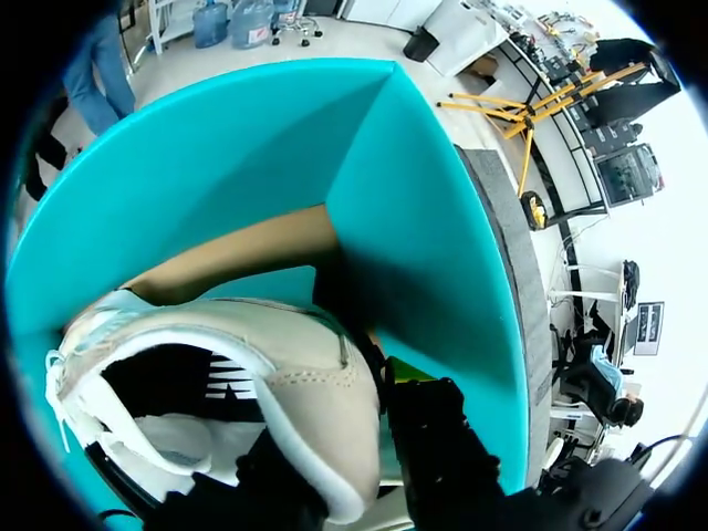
Guess how far the point at 281,257 is from the lens. (in cm)

Roughly 16.9 cm.

If you measured straight from the point at 294,131 to the point at 323,106 with a ruler, what would you get (cm)?

Just about 1.7 cm.

For this image, is the camera closer to the point at 468,301 or not, when compared with the point at 488,177?

yes

Now find how far the point at 468,301 is from the point at 488,177. (in cm)

approx 28.0 cm

distance camera the point at 393,181
(in cm)

Somewhere near 9.5 cm.

